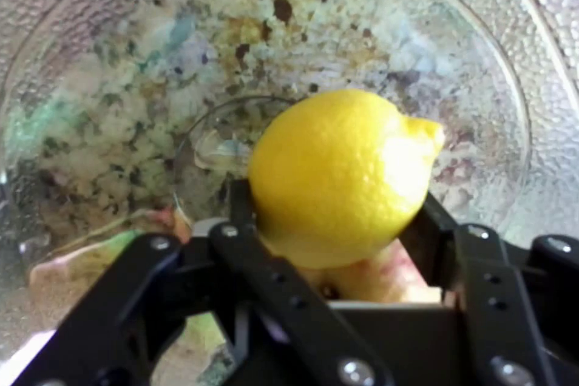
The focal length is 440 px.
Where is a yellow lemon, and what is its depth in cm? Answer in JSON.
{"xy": [340, 170], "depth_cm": 13.8}
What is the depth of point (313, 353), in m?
0.072
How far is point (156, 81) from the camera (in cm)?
21.3
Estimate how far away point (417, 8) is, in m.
0.212
